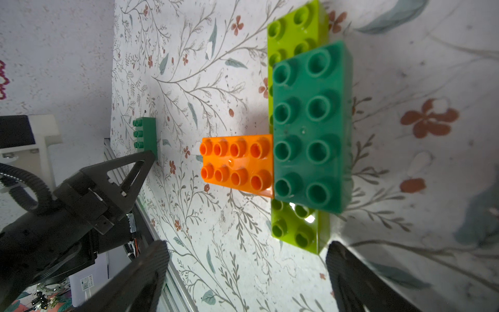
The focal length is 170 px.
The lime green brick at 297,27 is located 11.6 cm from the end effector's fingertips.
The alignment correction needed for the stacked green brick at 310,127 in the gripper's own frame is 2.6 cm right and 6.3 cm up.
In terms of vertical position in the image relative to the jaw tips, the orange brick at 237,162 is further up.
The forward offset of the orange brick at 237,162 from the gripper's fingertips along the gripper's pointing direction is 3.1 cm.
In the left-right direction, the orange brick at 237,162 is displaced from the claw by 0.7 cm left.
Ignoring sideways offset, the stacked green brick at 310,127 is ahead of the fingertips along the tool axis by 1.0 cm.
